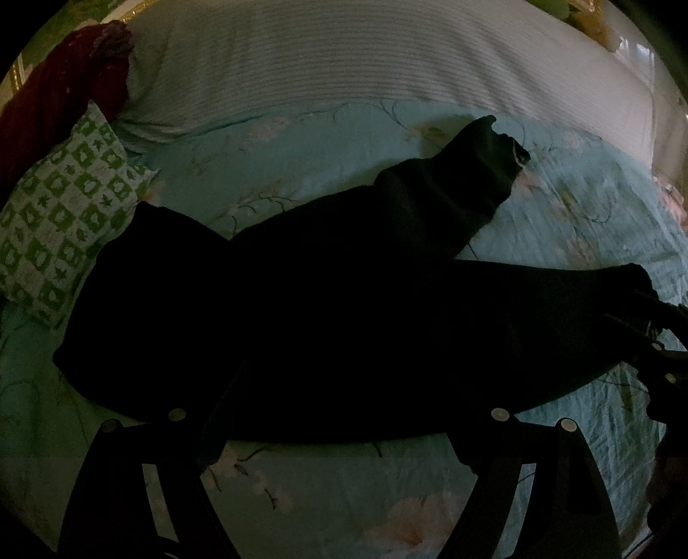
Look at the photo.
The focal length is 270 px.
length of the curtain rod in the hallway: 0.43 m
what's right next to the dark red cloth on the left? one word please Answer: pillow
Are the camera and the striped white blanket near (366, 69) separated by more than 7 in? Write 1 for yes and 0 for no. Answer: 1
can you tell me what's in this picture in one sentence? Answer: a pair of black pants is spread out on a bed with a teal floral sheet, with a green and white checked pillow and a dark red cloth on the left, a pale striped cover at the back and black gripper parts at the bottom and right.
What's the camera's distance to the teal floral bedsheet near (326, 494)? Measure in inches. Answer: 5.5 in
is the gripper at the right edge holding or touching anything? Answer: it looks like it's touching the end of one leg of the black pants.
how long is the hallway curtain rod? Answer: the hallway curtain rod is 0.43 m long.
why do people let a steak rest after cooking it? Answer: so it keeps its juices
